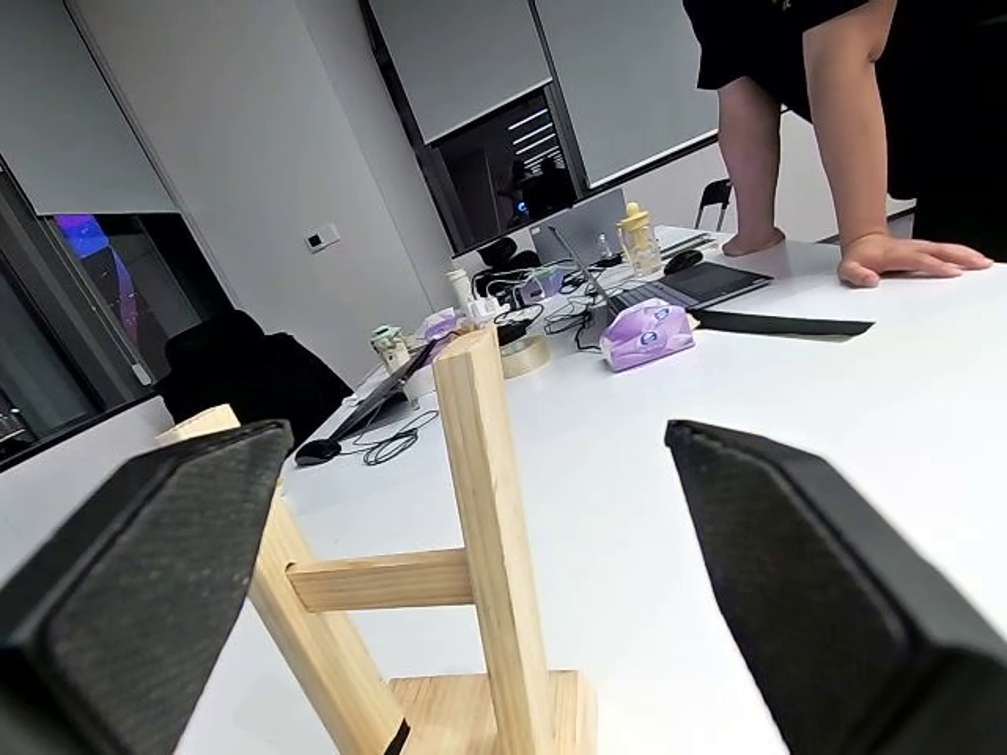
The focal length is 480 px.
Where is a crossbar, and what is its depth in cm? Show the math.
Pixel: (376, 578)
Edge pixels: (377, 556), (381, 610)
Span in pixels = sqrt((381 - 377)**2 + (610 - 556)**2) = 54 px
Physical span ~ 2.3 cm
Distance = focal length * physical span / span in pixels = 480 * 2.3 / 54 = 20.4 cm
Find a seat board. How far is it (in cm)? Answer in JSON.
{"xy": [474, 711], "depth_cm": 26.7}
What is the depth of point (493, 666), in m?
0.19
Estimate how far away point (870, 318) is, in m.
0.55
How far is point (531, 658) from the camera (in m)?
0.20
